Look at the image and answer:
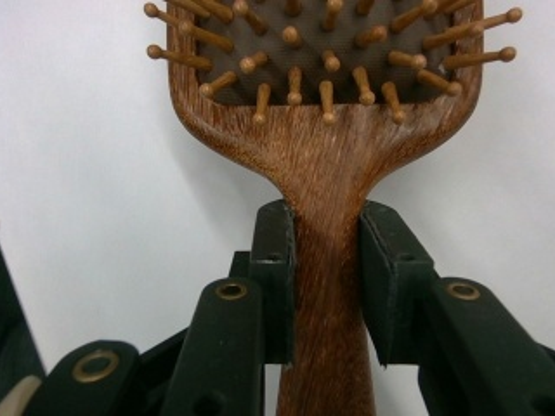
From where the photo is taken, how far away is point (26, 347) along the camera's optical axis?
220 millimetres

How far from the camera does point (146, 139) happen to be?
0.445ft

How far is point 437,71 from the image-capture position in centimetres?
8.3

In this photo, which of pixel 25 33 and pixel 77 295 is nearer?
pixel 77 295

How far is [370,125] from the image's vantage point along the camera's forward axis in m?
0.08

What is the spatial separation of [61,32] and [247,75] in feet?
0.35

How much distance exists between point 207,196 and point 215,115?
51 millimetres

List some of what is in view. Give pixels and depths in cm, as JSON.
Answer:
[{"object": "wooden hairbrush", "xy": [323, 141], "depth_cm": 8.4}]

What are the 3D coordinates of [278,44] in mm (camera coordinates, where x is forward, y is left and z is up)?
(81, 0, 35)

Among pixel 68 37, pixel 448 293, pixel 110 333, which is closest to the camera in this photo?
pixel 448 293

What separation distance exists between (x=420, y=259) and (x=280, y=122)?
42mm

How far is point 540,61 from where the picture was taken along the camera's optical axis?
14.0cm

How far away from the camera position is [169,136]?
0.445ft

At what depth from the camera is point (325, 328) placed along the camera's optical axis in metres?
0.08

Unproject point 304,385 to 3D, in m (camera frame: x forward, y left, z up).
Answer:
(0.079, -0.006, -0.037)

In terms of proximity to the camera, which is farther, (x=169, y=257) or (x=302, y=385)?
(x=169, y=257)

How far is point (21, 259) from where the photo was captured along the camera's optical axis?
0.13m

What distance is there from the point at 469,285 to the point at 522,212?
0.08 m
